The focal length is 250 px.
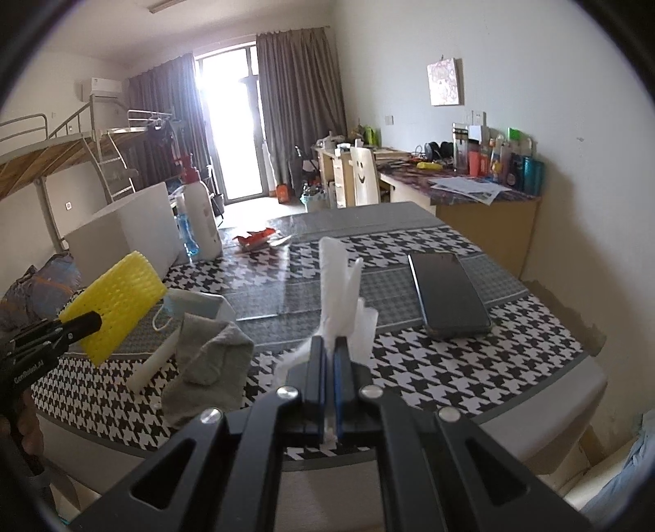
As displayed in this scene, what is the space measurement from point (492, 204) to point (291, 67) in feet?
12.324

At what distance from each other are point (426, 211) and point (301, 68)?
12.467 feet

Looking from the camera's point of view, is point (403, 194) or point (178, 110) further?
point (178, 110)

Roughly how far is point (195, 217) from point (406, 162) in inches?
45.41

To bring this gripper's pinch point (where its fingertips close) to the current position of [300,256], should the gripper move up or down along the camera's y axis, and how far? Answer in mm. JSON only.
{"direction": "up", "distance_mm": 75}

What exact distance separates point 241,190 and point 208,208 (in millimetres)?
3830

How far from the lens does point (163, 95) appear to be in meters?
2.483

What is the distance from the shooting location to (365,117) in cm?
252.1

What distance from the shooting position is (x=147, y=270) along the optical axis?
0.633ft

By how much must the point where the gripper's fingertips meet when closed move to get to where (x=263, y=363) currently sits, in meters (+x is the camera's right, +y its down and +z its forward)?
(-0.067, 0.050, 0.114)

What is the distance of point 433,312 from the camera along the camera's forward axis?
26.1 cm

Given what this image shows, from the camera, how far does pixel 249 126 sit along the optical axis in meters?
3.264

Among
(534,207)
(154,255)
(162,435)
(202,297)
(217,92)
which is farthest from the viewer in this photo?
(217,92)

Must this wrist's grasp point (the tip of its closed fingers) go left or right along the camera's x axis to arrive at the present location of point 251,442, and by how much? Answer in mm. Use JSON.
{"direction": "left", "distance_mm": 20}

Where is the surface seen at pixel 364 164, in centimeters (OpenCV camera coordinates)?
(17.8, -55.2, 111.3)

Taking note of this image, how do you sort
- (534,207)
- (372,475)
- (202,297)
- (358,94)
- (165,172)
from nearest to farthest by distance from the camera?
(372,475) → (202,297) → (534,207) → (358,94) → (165,172)

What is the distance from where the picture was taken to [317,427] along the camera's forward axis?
67mm

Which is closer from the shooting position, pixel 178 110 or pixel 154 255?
pixel 154 255

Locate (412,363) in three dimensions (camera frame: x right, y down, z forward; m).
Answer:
(0.082, 0.081, 0.224)

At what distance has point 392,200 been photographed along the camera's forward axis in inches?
40.23

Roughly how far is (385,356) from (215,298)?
0.638ft

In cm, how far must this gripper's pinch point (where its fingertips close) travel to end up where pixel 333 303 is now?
2.5

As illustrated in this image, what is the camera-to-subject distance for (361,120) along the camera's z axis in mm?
2660

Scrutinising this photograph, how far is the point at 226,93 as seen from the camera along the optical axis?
113.93 inches

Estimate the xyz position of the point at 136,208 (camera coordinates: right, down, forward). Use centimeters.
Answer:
(-31.1, -11.5, 31.0)

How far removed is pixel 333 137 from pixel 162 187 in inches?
112.54
